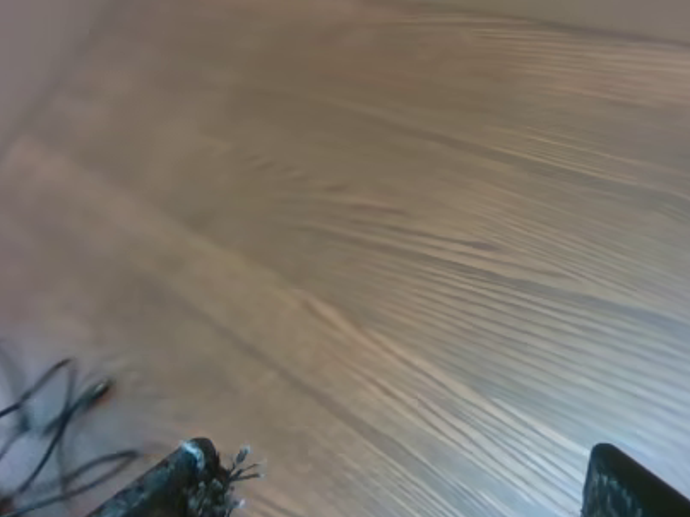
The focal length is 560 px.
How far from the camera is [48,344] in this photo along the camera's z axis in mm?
726

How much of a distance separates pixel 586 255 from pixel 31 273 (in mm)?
722

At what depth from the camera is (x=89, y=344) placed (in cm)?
69.2

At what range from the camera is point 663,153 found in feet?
1.501

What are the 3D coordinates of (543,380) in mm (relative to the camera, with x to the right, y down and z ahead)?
(159, 98, 428)

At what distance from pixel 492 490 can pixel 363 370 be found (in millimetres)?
154

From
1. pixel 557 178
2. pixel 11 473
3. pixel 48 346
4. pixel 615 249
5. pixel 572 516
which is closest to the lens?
pixel 572 516

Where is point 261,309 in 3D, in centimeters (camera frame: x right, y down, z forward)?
(-8.5, 5.3, 59.4)

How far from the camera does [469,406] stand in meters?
0.448

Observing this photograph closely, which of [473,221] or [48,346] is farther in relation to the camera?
[48,346]

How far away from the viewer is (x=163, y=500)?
7.3 cm

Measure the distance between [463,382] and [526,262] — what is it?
11.9 centimetres

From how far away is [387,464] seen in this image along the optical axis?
18.12 inches

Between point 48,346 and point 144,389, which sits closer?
point 144,389

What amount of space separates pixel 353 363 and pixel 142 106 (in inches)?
22.01

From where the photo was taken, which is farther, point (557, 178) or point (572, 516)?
point (557, 178)

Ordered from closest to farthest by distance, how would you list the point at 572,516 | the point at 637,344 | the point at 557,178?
the point at 572,516, the point at 637,344, the point at 557,178

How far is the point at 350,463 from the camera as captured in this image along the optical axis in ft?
1.565

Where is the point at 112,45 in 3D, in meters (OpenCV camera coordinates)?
(-0.384, -0.356, 0.982)

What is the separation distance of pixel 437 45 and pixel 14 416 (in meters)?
0.662

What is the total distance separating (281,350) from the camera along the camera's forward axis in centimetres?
56.0

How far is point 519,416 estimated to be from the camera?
42.5 centimetres

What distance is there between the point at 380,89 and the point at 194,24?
402mm
